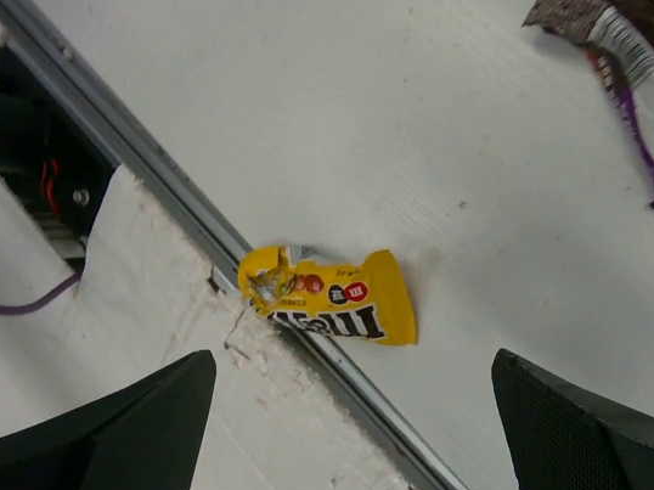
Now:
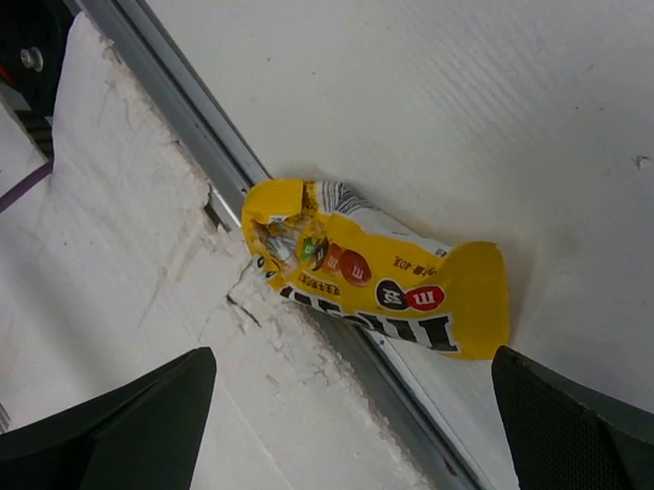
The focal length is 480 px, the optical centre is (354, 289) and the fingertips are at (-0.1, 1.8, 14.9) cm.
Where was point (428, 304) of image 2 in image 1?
[359, 296]
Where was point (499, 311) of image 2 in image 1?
[403, 300]
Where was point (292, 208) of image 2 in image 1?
[272, 263]
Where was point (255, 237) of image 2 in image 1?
[248, 285]
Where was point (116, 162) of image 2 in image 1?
[139, 260]
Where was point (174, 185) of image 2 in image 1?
[185, 268]
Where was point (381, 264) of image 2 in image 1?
[329, 276]
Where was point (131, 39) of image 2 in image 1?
[154, 180]
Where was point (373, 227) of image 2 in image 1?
[323, 262]
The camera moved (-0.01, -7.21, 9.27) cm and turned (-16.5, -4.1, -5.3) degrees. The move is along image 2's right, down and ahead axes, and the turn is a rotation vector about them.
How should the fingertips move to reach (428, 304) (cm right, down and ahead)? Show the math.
Match in image 1: (359, 296)
Lens distortion: small
Without the rotation = (359, 296) rotated by (16.5, 4.1, 5.3) degrees = (400, 156)
Shift in y = 156 - 304 = -148 px
Pixels from centre = 156 - 289 = -133 px
Depth = (focal length · move down - pixels from centre · move ahead) / shift = (480 · (-7.21) - (-133) · 9.27) / (-148) = (-3460.8 - (-1232.91)) / (-148) = -2227.89 / (-148) = 15.1 cm
Right of the camera = (x - centre x) · depth / focal length = (428 - 354) · 15.1 / 480 = 2.3 cm
Down from the camera = (y - centre y) · depth / focal length = (304 - 289) · 15.1 / 480 = 0.5 cm
Offset = (right, down, depth) - fingertips = (2.3, 0.5, 15.1) - (-0.1, 1.8, 14.9) = (2.4, -1.3, 0.2) cm
Is that point where the fingertips would close? maybe
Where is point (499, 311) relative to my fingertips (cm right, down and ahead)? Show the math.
Match in image 1: (403, 300)
Lens distortion: small
Without the rotation = (403, 300) rotated by (16.5, 4.1, 5.3) degrees = (446, 165)
Shift in y = 165 - 311 = -146 px
Pixels from centre = 165 - 289 = -124 px
Depth = (focal length · move down - pixels from centre · move ahead) / shift = (480 · (-7.21) - (-124) · 9.27) / (-146) = (-3460.8 - (-1149.48)) / (-146) = -2311.32 / (-146) = 15.8 cm
Right of the camera = (x - centre x) · depth / focal length = (499 - 354) · 15.8 / 480 = 4.8 cm
Down from the camera = (y - centre y) · depth / focal length = (311 - 289) · 15.8 / 480 = 0.7 cm
Offset = (right, down, depth) - fingertips = (4.8, 0.7, 15.8) - (-0.1, 1.8, 14.9) = (4.9, -1.1, 0.9) cm
Is that point where the fingertips would close? maybe
